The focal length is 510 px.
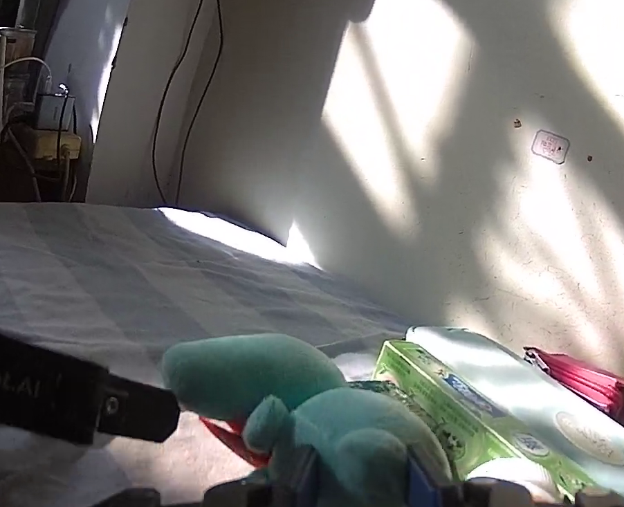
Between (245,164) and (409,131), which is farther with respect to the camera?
(245,164)

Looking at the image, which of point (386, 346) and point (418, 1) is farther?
point (418, 1)

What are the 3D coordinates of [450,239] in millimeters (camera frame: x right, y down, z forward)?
(135, -15, 495)

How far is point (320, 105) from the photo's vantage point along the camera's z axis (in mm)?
612

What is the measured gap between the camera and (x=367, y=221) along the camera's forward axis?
0.564m

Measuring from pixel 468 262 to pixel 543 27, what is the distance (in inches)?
9.68

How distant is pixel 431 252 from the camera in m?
0.510

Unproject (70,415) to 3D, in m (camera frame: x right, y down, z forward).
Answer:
(-0.057, 0.035, 0.107)

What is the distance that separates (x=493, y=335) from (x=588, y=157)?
0.191 m

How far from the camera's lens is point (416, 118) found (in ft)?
1.706

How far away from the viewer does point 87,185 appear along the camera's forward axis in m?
0.738

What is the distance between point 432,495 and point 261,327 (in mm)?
307

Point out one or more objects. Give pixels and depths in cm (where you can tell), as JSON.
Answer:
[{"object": "teal plush toy", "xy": [354, 444]}, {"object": "pale pouch", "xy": [548, 416], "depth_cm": 27.7}]

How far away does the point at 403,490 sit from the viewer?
10.9cm

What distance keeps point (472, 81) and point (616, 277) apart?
0.233 meters

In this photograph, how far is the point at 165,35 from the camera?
72.5cm

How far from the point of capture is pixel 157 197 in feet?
2.689

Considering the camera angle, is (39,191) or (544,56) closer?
(544,56)
